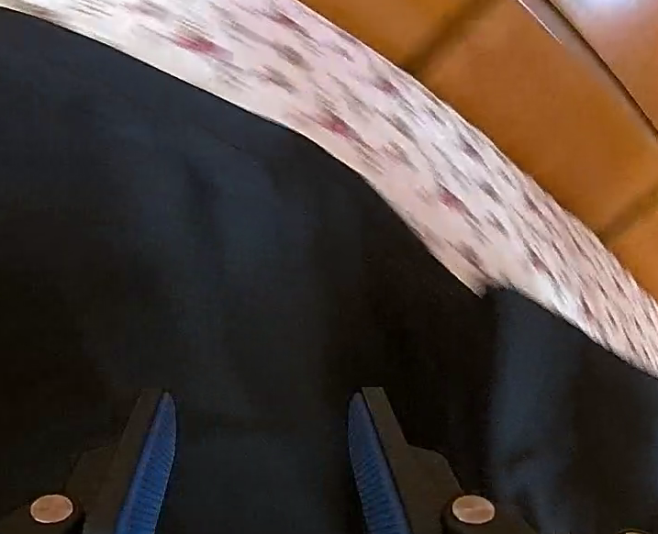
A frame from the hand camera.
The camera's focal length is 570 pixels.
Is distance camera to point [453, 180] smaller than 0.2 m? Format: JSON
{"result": false}
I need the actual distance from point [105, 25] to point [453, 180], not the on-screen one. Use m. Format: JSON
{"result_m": 0.274}
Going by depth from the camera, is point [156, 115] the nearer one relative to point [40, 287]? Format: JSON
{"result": false}
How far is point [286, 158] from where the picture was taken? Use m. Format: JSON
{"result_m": 0.239}
